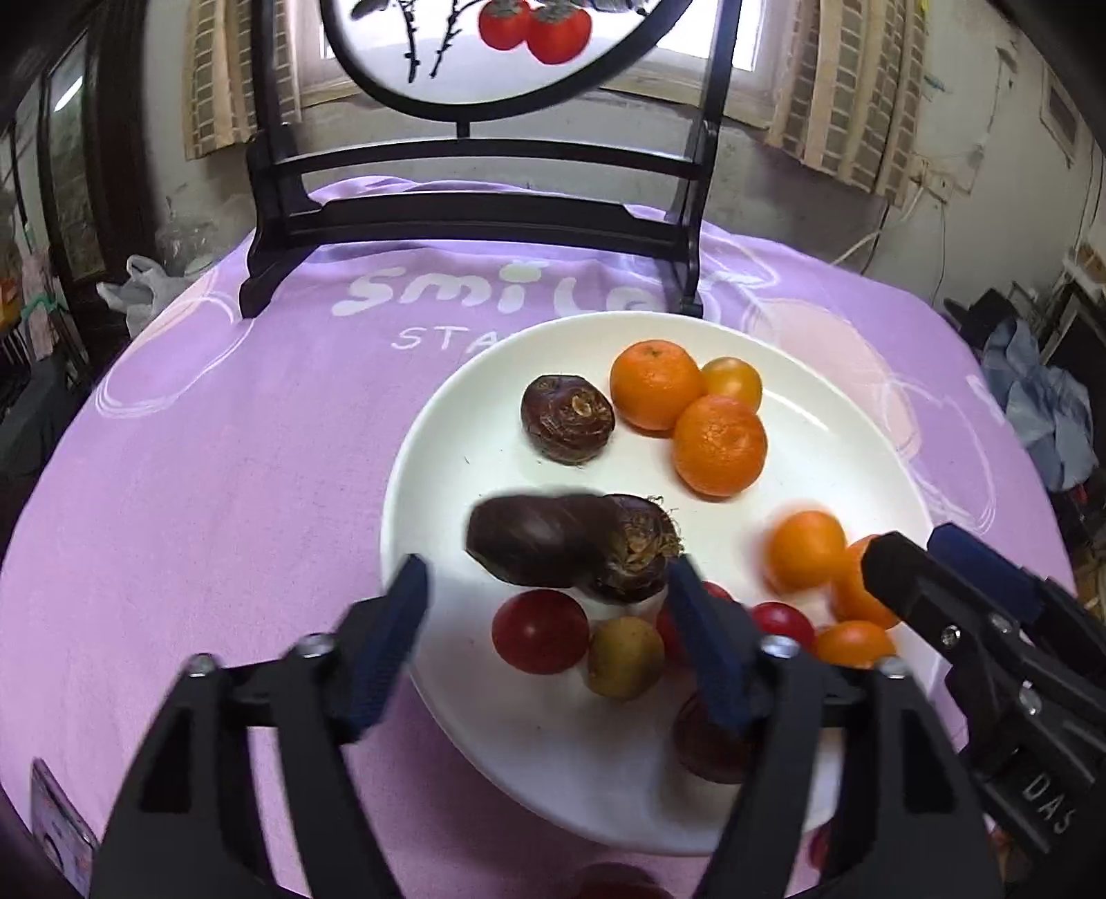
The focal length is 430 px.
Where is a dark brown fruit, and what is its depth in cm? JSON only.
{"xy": [566, 416], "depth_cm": 18.4}
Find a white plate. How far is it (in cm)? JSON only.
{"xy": [589, 763], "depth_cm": 11.1}
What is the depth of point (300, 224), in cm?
28.9
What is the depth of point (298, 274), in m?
0.310
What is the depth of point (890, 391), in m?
0.243
